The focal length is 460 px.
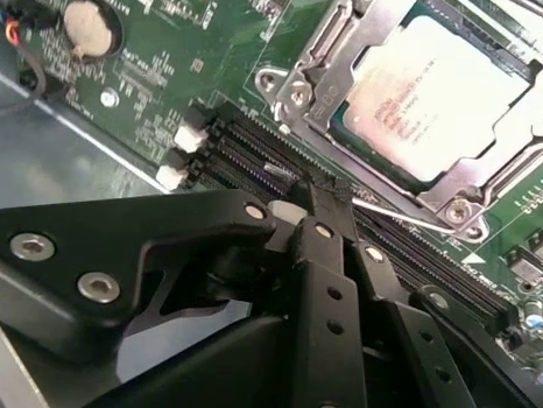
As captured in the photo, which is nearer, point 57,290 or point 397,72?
point 57,290

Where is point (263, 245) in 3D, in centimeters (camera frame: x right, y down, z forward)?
(-0.2, 1.0, 11.0)

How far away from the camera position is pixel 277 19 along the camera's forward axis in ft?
0.509

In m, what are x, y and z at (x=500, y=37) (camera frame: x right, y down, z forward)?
(0.066, -0.048, 0.133)

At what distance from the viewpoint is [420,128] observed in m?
0.149

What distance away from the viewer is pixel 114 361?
0.239 ft

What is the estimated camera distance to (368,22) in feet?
0.459

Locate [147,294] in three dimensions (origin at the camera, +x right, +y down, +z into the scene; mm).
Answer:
(-25, 18, 92)

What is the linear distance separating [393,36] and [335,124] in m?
0.034

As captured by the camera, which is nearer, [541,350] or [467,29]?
[467,29]

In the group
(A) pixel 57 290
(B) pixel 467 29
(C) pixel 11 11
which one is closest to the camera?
(A) pixel 57 290

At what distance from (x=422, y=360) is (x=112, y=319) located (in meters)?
0.054

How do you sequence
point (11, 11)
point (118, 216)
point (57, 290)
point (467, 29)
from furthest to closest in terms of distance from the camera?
point (11, 11)
point (467, 29)
point (118, 216)
point (57, 290)

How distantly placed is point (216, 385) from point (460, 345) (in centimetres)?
6.2

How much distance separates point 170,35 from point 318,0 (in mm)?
56

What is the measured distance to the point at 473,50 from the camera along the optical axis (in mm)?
133

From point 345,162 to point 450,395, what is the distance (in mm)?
107

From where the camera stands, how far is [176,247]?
3.55 inches

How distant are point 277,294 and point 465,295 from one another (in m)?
0.113

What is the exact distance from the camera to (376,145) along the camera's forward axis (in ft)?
0.514

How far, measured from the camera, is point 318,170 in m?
0.162

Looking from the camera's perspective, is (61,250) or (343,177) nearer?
(61,250)

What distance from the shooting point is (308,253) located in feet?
0.347
